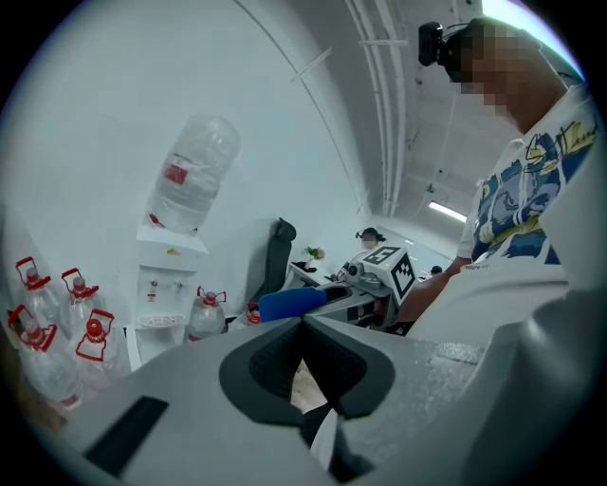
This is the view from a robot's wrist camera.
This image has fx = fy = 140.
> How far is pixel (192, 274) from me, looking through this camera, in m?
0.55
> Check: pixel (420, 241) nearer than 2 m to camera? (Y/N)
N
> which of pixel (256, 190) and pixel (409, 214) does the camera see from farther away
pixel (409, 214)
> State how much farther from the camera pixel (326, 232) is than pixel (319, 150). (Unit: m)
0.79
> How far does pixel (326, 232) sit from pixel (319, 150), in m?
1.11
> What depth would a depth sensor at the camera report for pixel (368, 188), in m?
2.82
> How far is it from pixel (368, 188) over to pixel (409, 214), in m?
1.67
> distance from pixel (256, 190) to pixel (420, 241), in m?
4.11
